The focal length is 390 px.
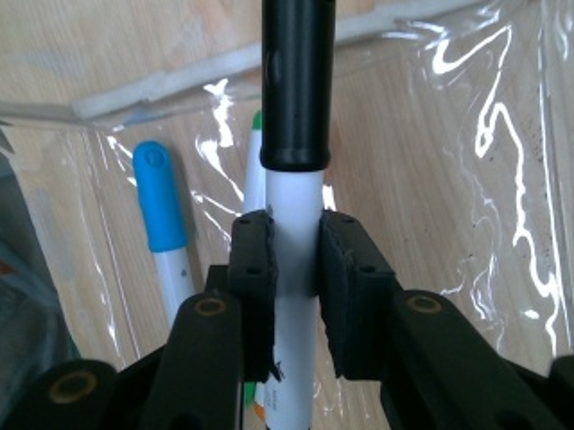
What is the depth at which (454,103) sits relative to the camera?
0.16 meters

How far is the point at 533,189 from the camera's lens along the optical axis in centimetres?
16.3

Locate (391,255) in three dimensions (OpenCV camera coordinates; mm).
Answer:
(45, 17, 171)

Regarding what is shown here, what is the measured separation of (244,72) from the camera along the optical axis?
0.16 m

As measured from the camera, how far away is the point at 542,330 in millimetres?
171

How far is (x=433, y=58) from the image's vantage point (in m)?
0.16

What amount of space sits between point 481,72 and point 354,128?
0.05 meters

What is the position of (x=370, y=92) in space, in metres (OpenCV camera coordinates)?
(0.034, -0.051, 0.163)

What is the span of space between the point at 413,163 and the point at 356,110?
1.28 inches

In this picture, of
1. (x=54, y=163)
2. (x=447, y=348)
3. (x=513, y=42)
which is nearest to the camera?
(x=447, y=348)

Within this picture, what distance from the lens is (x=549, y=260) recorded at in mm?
167

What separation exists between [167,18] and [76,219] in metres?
0.10

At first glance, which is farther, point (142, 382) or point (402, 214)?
point (402, 214)

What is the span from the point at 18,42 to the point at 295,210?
165 millimetres

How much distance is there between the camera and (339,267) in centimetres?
8.6

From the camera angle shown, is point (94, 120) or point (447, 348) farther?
point (94, 120)

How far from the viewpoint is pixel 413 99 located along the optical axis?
0.532ft
